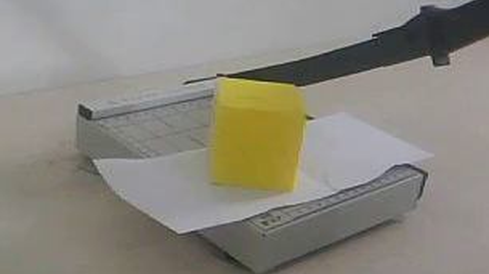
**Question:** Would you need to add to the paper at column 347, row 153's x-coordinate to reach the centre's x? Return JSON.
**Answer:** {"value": "no"}

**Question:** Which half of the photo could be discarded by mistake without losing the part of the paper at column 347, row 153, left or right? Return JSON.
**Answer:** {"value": "left"}

